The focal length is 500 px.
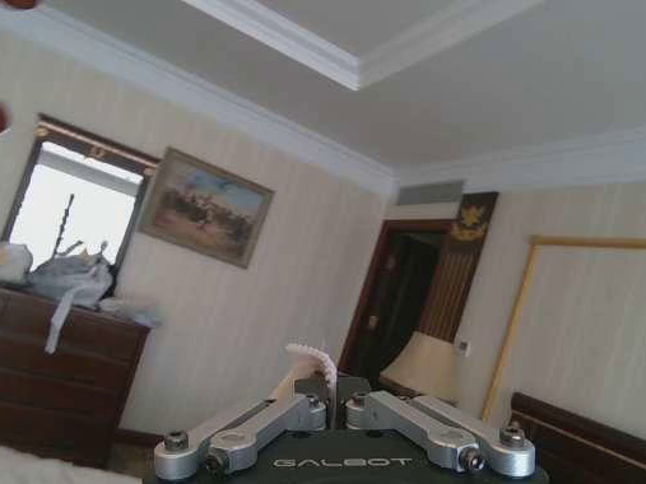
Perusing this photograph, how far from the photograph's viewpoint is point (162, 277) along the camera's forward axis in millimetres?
3392

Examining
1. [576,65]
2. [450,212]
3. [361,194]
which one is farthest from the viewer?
[361,194]

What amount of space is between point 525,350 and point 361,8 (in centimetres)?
182.2

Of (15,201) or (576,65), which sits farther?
(15,201)

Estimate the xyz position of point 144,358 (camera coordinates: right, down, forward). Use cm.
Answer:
(-122.2, 80.0, 334.8)

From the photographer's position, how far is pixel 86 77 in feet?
10.361

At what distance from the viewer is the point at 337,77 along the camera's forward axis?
281.9cm

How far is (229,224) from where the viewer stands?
358.6 cm

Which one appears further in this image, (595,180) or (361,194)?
(361,194)

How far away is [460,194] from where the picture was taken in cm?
338.7

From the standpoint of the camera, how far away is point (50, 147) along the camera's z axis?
3.027m

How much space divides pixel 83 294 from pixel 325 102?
1.845 metres

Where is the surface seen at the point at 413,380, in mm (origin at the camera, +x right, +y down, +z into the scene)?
(475, 728, 2621)

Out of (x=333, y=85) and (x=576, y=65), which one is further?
(x=333, y=85)

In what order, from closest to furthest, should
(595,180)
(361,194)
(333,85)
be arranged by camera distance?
(595,180) → (333,85) → (361,194)

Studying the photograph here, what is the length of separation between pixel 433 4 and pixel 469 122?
2.838ft

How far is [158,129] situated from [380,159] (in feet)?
5.483

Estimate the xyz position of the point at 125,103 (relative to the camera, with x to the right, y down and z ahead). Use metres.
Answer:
(-1.288, -0.900, 3.266)

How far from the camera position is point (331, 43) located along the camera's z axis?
271.7 centimetres

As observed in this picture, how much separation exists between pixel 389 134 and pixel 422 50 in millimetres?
1088

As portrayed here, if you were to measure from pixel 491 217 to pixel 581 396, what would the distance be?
1203mm

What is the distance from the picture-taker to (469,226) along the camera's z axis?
10.425 ft

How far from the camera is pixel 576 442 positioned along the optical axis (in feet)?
6.841
